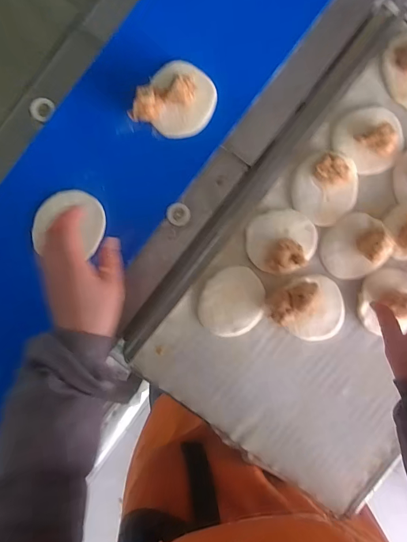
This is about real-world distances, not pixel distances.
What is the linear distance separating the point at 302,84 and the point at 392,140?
5.76 inches

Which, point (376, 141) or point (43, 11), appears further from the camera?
point (43, 11)

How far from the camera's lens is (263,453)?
0.52 m

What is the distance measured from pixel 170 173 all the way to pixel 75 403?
0.32 meters

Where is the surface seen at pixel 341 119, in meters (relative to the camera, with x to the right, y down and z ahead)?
(0.188, -0.206, 0.503)

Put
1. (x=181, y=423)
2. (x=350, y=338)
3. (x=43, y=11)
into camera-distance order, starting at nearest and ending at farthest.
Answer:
(x=350, y=338) < (x=181, y=423) < (x=43, y=11)

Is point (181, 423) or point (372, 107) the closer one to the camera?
point (372, 107)

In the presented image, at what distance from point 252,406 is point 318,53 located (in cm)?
49.7

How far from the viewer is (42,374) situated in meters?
0.36

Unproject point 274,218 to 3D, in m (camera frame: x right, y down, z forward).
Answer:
(0.095, -0.070, 0.499)

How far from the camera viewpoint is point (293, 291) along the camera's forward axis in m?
0.48

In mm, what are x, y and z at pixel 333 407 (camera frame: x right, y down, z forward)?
(185, 194, 526)

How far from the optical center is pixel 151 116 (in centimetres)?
48.3

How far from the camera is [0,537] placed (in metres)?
0.35

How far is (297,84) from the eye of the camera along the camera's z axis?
1.684 ft

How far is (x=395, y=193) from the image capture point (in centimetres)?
50.7

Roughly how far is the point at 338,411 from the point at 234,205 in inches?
12.86

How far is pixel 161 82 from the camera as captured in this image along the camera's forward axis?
0.49 meters

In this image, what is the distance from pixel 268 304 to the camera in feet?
1.66

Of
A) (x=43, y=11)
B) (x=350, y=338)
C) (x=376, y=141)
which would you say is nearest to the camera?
(x=376, y=141)

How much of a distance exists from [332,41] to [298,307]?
1.218 feet

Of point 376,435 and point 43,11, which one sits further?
point 43,11

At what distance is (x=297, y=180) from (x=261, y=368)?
0.26 m
